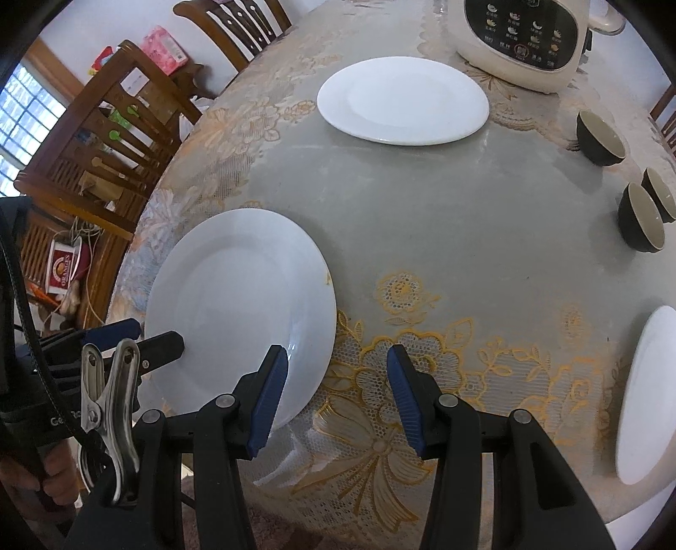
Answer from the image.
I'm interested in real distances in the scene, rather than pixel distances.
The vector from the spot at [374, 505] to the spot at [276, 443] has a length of 0.071m.
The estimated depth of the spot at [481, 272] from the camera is 0.135m.
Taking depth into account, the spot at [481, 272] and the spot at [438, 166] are 0.081m apart.
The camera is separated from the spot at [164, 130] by 0.441m.
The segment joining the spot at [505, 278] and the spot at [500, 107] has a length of 0.174m.
